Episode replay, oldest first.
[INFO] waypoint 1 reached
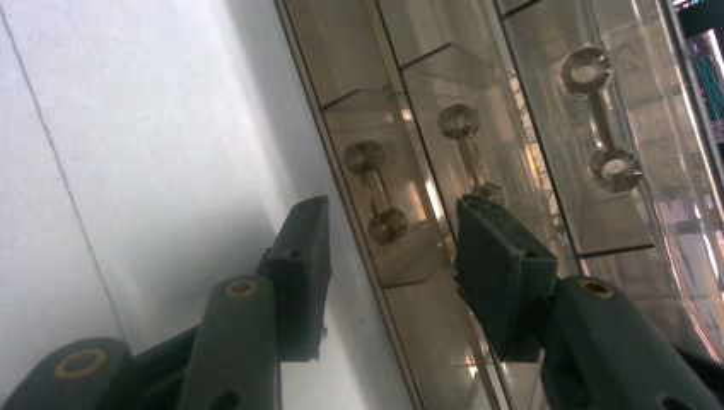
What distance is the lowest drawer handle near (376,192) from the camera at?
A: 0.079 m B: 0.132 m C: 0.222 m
B: 0.132 m
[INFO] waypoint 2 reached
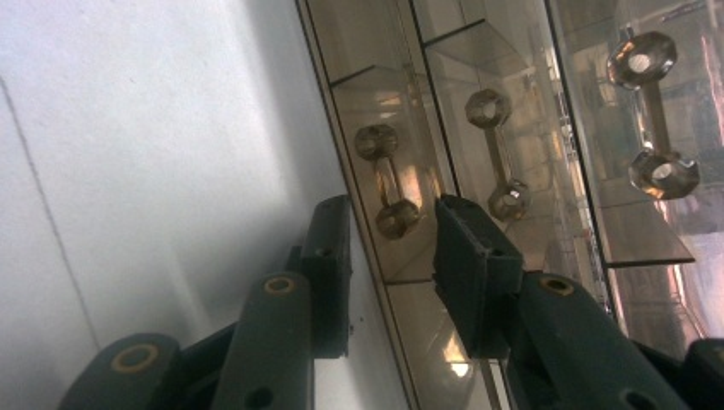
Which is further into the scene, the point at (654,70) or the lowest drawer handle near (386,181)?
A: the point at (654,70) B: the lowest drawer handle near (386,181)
B: the lowest drawer handle near (386,181)
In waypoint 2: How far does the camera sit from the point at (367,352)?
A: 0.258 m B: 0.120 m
B: 0.120 m
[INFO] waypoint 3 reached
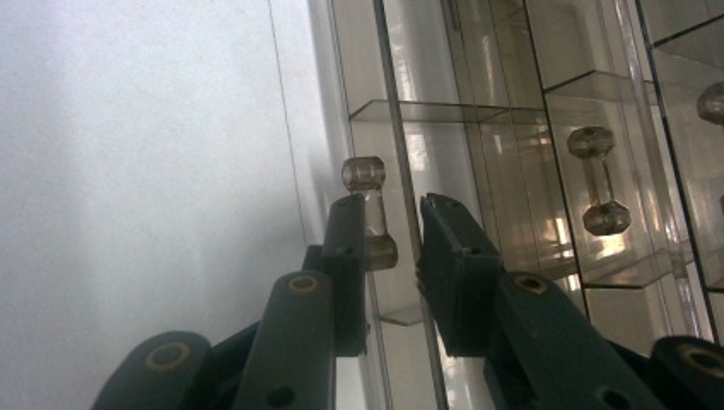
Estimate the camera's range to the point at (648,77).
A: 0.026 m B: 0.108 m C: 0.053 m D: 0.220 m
B: 0.108 m
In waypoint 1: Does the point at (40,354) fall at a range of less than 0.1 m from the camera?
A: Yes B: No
A: Yes
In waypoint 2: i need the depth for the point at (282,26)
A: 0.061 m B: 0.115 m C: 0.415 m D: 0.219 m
B: 0.115 m
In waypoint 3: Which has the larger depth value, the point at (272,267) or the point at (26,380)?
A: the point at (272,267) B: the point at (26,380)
A: the point at (272,267)
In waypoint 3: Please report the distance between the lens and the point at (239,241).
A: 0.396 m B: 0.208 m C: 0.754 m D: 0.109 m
D: 0.109 m
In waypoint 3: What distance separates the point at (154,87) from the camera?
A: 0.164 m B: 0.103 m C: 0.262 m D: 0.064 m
B: 0.103 m
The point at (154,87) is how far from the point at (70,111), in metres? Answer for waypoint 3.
0.021 m
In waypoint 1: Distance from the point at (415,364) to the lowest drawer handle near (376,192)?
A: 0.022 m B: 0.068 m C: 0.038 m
B: 0.068 m
